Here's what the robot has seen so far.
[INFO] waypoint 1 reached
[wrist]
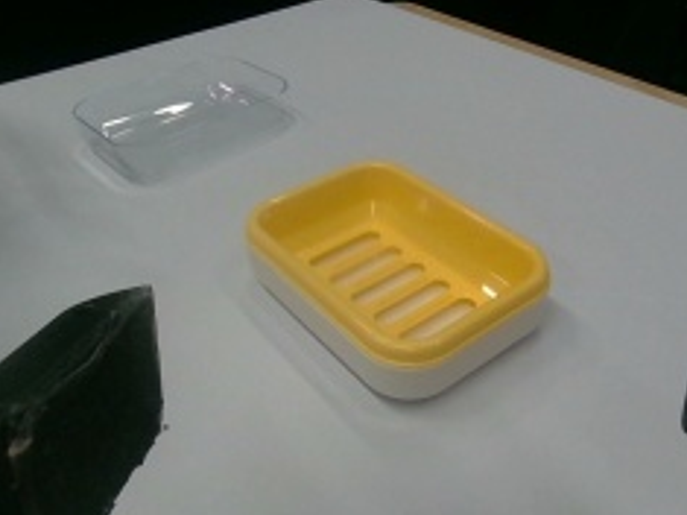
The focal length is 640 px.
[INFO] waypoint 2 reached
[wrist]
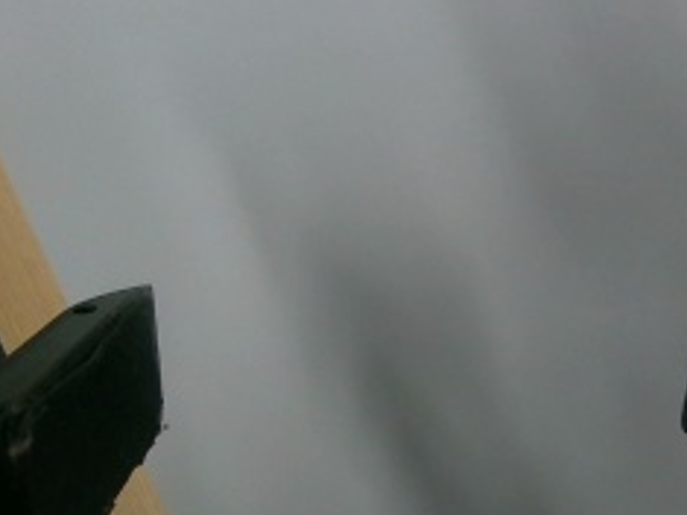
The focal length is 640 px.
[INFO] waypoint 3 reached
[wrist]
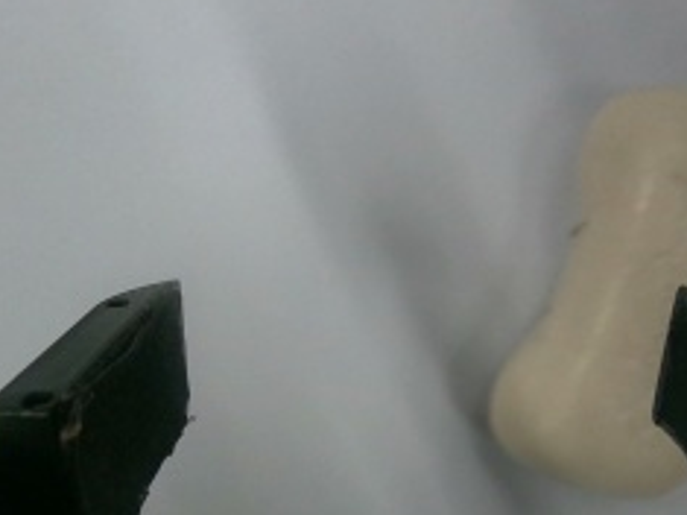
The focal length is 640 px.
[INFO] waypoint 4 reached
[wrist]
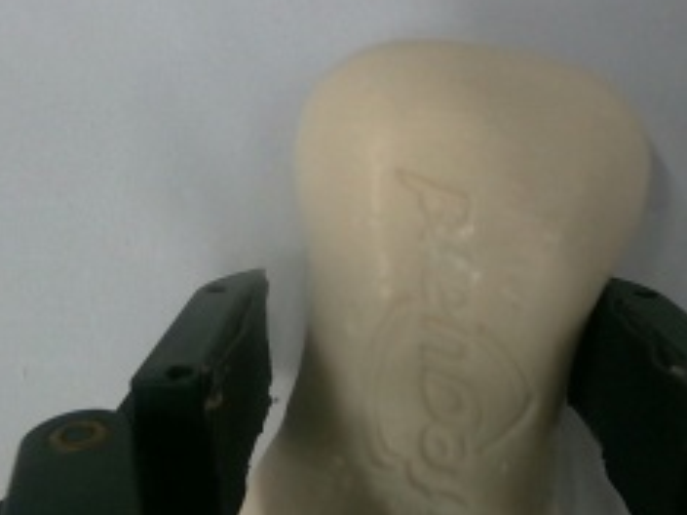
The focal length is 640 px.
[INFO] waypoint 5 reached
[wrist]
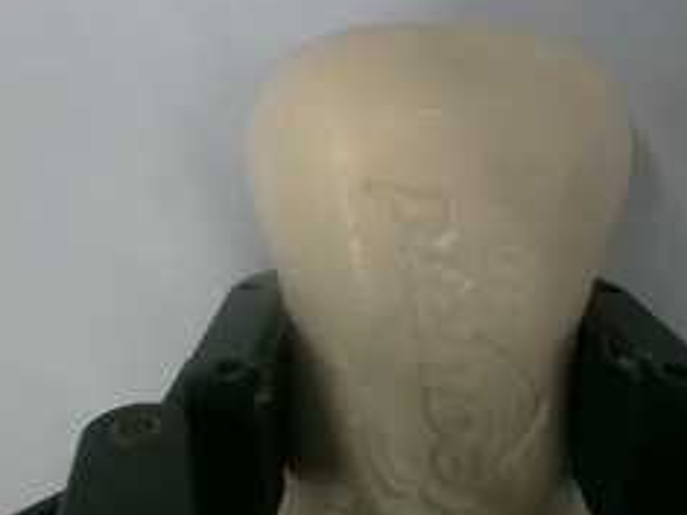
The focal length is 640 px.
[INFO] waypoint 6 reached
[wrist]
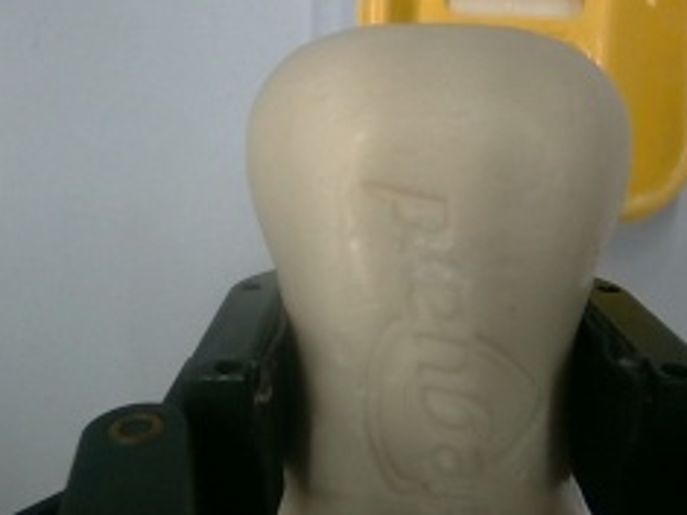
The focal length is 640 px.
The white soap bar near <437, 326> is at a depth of 2.5 in.
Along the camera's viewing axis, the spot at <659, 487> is 2.7 in out.
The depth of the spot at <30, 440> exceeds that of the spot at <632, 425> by 5.6 in.
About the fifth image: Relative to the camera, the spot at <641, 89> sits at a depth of 4.3 in.
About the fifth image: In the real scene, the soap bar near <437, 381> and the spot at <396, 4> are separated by 2.8 in, point to point.
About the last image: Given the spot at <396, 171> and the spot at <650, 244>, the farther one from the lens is the spot at <650, 244>.
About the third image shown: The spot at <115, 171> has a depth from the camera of 6.8 in.
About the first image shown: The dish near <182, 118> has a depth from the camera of 19.0 in.
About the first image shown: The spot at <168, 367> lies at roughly 11.1 in from the camera.
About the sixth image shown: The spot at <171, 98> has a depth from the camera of 8.0 in.
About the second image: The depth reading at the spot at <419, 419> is 5.9 in.
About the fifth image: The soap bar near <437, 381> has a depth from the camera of 2.7 in.
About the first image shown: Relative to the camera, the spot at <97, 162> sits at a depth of 17.1 in.
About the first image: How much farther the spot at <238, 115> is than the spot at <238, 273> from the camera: 5.9 in.
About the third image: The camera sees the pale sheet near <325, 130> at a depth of 6.5 in.
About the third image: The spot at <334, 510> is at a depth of 7.0 in.
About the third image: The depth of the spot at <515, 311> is 6.5 in.
